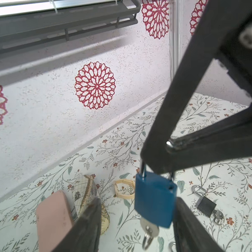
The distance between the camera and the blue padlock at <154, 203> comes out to eighty millimetres.
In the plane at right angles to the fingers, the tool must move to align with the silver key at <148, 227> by seven millimetres right and five millimetres down.
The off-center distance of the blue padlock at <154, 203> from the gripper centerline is nine millimetres right.
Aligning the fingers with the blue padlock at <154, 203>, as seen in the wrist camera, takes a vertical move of fourteen millimetres up.
